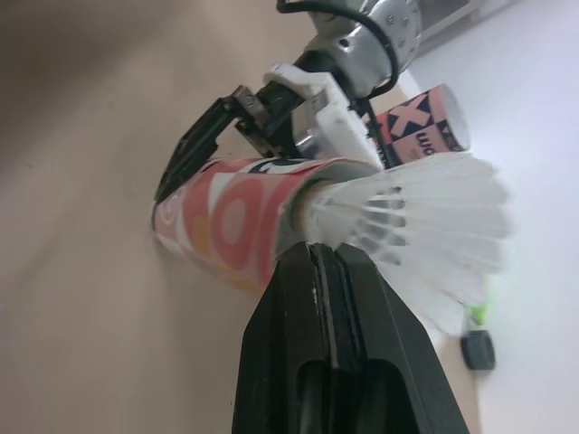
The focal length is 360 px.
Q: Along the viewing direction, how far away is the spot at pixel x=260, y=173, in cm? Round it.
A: 14 cm.
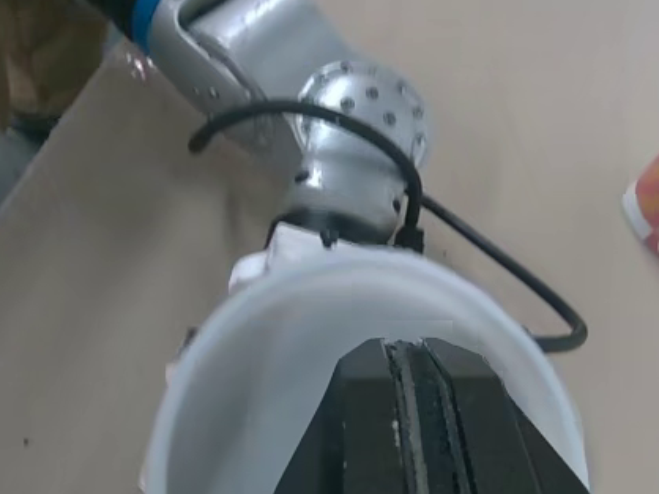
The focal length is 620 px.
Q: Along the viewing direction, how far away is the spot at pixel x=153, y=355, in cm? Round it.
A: 24 cm.
